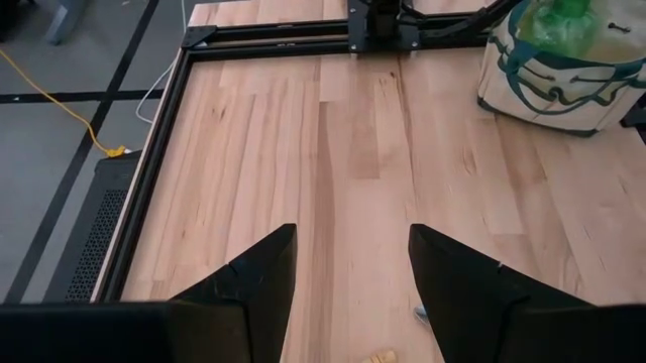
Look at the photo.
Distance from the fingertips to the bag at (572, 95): 43.1 cm.
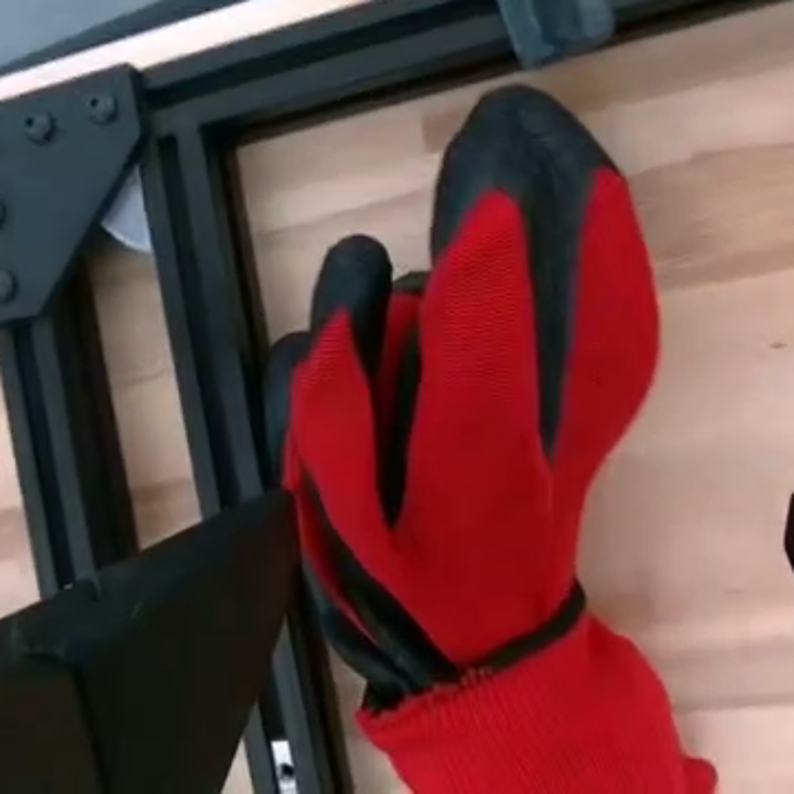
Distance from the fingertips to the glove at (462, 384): 3.2 cm.
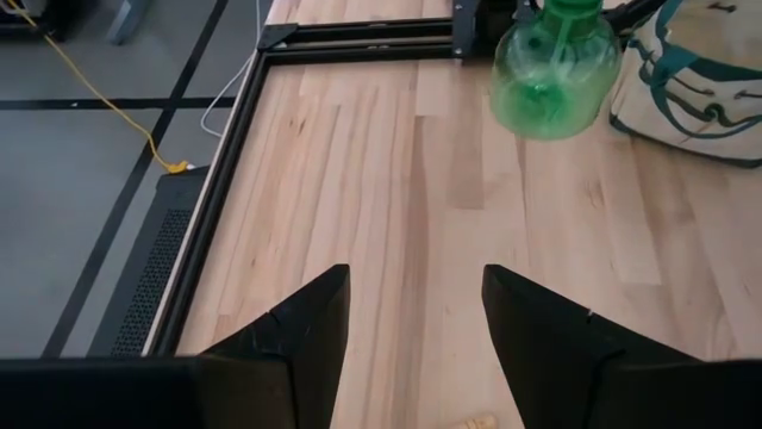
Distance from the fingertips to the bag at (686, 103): 42.9 cm.
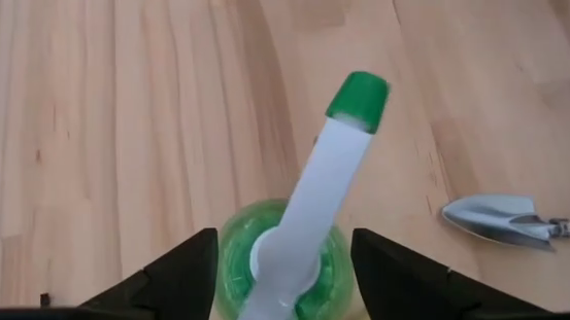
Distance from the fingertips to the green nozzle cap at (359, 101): 5.0 cm.
